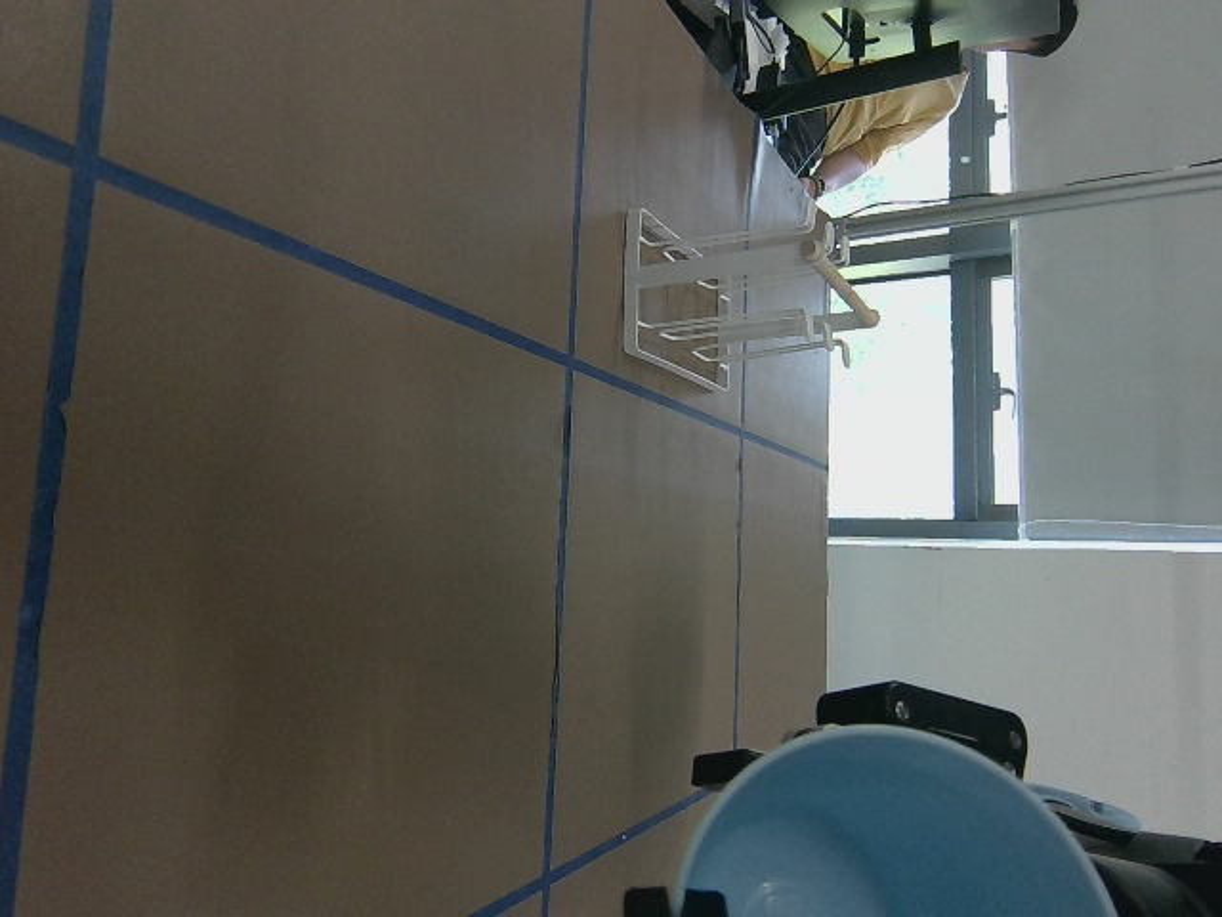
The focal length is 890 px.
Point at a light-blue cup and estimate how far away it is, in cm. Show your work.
Location: (860, 820)
Edge pixels: (703, 821), (1058, 821)
Size in pixels = 1058 - 703 = 355 px
Real size ≈ 9.1 cm
Depth = focal length · real size / size in pixels = 890 · 9.1 / 355 = 22.8 cm
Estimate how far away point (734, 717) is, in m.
1.020
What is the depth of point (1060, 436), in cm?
237.4
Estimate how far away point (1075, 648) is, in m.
2.269
